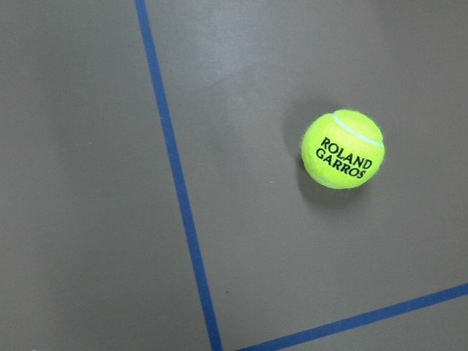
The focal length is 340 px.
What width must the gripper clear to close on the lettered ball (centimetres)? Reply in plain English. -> I'd put it at 6.6 cm.
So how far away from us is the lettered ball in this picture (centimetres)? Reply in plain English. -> Its depth is about 26.7 cm.
